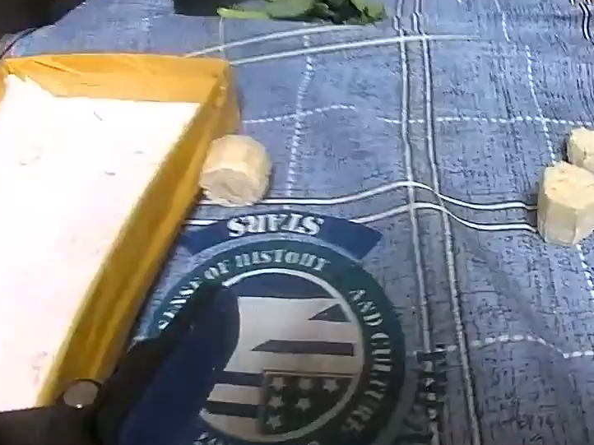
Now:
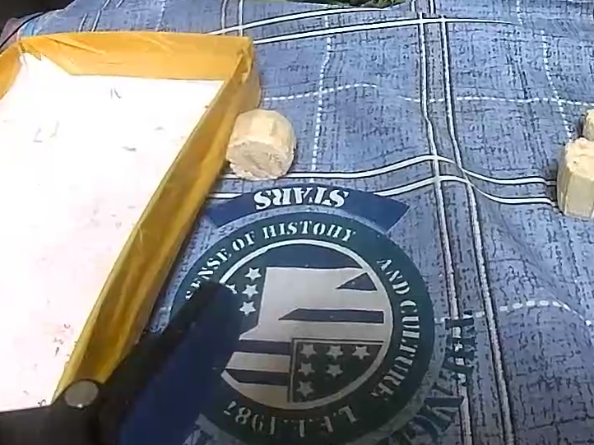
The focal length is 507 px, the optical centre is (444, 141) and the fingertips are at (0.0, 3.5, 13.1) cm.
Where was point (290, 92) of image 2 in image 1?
[268, 114]
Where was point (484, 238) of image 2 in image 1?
[457, 269]
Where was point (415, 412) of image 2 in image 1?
out of view
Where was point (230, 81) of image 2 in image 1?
[205, 106]
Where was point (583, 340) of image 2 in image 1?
[559, 376]
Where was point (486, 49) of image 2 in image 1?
[469, 67]
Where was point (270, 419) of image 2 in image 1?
out of view
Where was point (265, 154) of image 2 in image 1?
[239, 181]
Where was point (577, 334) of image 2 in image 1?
[552, 370]
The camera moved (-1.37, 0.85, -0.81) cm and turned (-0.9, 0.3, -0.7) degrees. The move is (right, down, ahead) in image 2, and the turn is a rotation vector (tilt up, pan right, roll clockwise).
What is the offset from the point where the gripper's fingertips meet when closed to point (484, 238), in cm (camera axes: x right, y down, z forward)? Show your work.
In image 1: (457, 269)
Lens distortion: small
With the camera's turn undone = (457, 269) rotated by (0.9, -0.3, 0.7) degrees = (453, 261)
Parallax in x = 453 - 484 = -31 px
Pixels from centre = 453 - 444 = 9 px
Depth = (focal length * move right - pixels from centre * move ahead) / parallax = (507 * (-1.37) - 9 * (-0.81)) / (-31) = (-694.59 - (-7.29)) / (-31) = -687.3 / (-31) = 22.2 cm
Right of the camera = (x - centre x) * depth / focal length = (484 - 444) * 22.2 / 507 = 1.8 cm
Down from the camera = (y - centre y) * depth / focal length = (238 - 141) * 22.2 / 507 = 4.2 cm
Offset = (right, down, depth) - fingertips = (1.8, 4.2, 22.2) - (0.0, 3.5, 13.1) = (1.8, 0.7, 9.1) cm
Is that point where the fingertips would close? no
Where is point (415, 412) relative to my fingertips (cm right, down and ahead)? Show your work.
In image 1: out of view, so can't triangulate
Estimated depth: about 17.4 cm
Right of the camera: about -1.1 cm
Down from the camera: about 10.4 cm
Offset = (right, down, depth) - fingertips = (-1.1, 10.4, 17.4) - (0.0, 3.5, 13.1) = (-1.1, 6.9, 4.3) cm
Is that point where the fingertips would close? no
